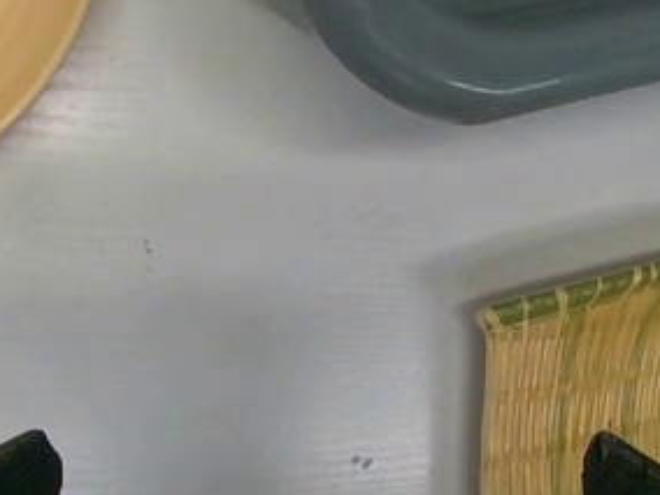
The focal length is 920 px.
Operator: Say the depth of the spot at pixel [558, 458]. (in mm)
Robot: approximately 371mm
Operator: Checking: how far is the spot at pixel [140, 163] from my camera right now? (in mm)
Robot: approximately 323mm
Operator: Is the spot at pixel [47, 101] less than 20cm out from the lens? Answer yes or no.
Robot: no
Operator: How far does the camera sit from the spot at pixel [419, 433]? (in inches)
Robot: approximately 14.5in
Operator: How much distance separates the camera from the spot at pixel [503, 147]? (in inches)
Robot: approximately 14.5in
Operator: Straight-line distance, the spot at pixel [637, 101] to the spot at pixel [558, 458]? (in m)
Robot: approximately 0.154m
